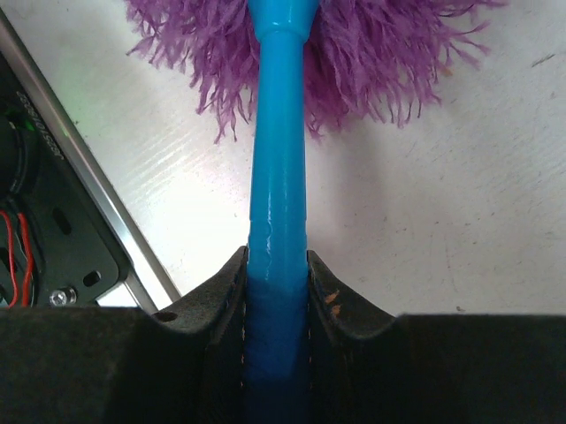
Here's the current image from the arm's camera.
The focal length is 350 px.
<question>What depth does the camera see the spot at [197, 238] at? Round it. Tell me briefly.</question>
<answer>19 cm, roughly.</answer>
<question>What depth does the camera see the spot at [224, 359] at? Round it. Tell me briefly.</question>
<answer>7 cm, roughly.</answer>
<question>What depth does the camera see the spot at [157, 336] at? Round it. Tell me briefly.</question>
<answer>4 cm, roughly.</answer>
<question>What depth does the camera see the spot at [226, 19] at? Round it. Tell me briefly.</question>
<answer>14 cm, roughly.</answer>
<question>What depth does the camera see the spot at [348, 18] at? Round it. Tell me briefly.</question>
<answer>14 cm, roughly.</answer>
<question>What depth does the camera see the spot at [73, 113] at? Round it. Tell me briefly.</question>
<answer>19 cm, roughly.</answer>
